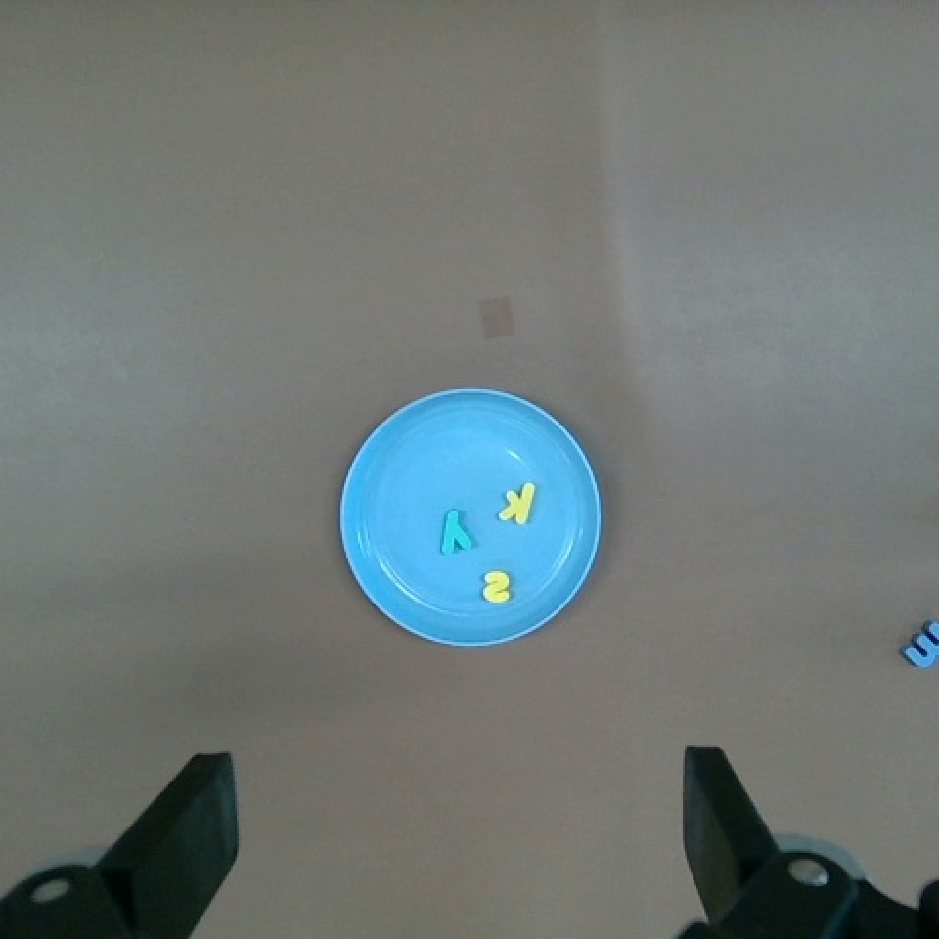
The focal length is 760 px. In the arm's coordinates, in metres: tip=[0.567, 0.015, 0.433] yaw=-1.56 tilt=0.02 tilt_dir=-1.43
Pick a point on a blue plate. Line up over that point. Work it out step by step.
Blue plate: pixel (458, 448)
Where the gripper would land: (488, 509)
Offset right in the image ≈ -0.021 m
Offset up in the image ≈ 0.049 m
Image right, in the arm's axes = (cos(yaw), sin(yaw)) = (cos(-1.56), sin(-1.56)) = (0.011, -1.000)
Image up, in the arm's axes = (-sin(yaw), cos(yaw)) = (1.000, 0.011)
Move = offset right × image right + offset up × image up = -0.021 × (0.011, -1.000) + 0.049 × (1.000, 0.011) = (0.049, 0.022) m
Target = tip + move = (0.567, 0.015) + (0.049, 0.022) = (0.616, 0.037) m
Distance to move = √(0.049² + 0.022²) = 0.054 m
Lined up before the move (within 0.02 m)? 0.054 ≥ 0.02, so no
